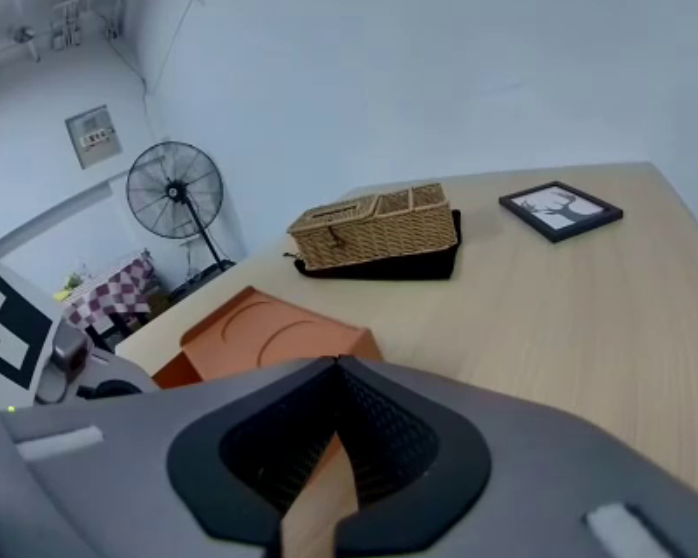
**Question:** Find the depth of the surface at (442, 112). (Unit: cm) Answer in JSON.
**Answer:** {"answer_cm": 65.9}

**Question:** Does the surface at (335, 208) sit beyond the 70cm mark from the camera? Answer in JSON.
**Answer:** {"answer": false}

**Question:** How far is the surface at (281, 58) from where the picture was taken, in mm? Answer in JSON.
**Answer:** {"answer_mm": 854}

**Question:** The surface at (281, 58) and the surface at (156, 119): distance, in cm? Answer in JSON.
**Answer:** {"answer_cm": 219.0}

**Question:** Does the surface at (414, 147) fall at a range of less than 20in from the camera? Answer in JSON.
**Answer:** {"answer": false}

